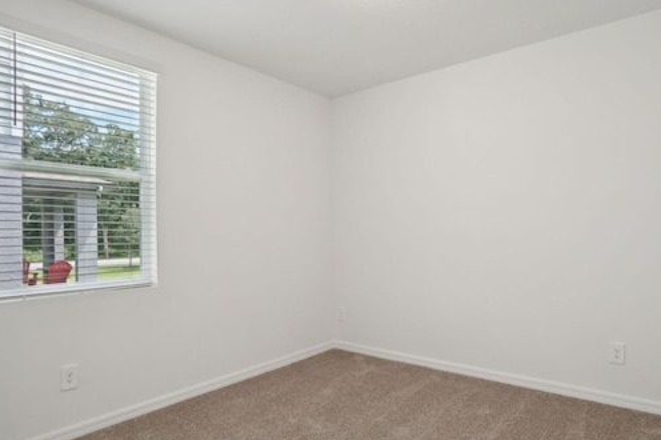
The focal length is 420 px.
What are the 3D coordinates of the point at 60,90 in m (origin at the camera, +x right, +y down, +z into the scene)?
(-1.45, -0.70, 2.41)

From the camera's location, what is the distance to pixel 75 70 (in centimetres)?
248

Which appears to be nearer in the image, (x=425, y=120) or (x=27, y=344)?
(x=27, y=344)

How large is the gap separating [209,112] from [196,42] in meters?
0.46

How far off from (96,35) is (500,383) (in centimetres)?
342

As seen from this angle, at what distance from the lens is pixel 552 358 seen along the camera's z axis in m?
2.72

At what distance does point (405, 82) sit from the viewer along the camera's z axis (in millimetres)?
3542

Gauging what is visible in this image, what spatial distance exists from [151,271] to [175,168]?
69 centimetres

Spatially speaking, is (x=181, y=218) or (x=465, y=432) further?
(x=181, y=218)

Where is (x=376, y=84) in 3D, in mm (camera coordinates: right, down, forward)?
(410, -1176, 3702)

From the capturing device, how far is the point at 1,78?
2220 millimetres

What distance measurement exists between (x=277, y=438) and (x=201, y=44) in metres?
2.53

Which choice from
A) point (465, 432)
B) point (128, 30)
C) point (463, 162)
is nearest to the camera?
point (465, 432)

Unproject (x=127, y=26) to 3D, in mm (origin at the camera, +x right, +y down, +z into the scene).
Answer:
(-1214, -1161, 2673)

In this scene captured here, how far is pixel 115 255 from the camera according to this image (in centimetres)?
261

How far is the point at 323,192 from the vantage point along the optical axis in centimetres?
398

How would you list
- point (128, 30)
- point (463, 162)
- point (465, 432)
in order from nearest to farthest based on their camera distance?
point (465, 432)
point (128, 30)
point (463, 162)

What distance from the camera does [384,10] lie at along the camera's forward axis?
8.04 ft

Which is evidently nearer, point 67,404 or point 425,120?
point 67,404

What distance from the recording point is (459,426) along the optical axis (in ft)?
7.52

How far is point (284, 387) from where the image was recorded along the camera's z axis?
3.00m

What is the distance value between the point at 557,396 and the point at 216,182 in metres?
2.78

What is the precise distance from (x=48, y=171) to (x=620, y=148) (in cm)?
327
